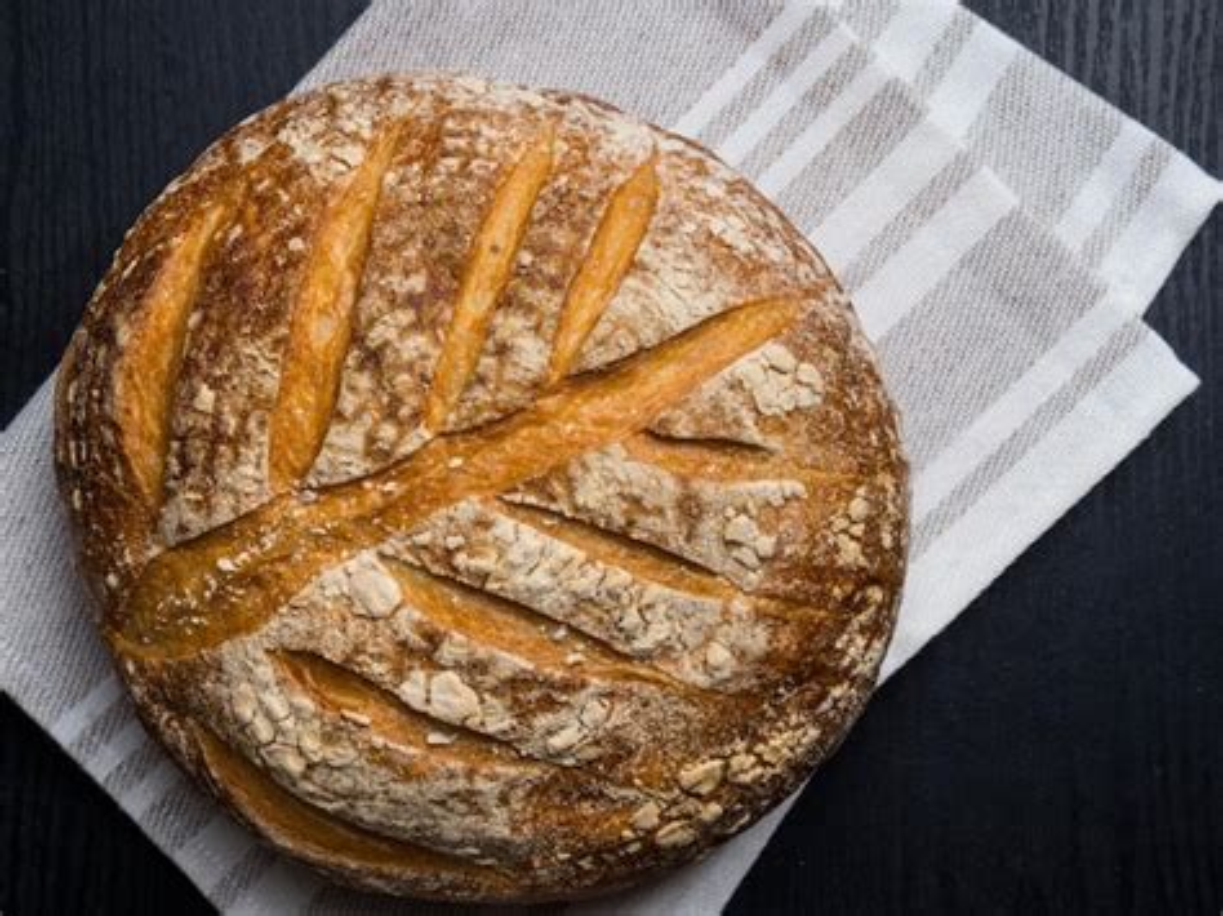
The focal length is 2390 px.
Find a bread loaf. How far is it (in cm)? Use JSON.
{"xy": [483, 486], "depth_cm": 67.2}
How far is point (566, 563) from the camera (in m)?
0.67
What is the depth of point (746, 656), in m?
0.68
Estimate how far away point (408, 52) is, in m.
0.78
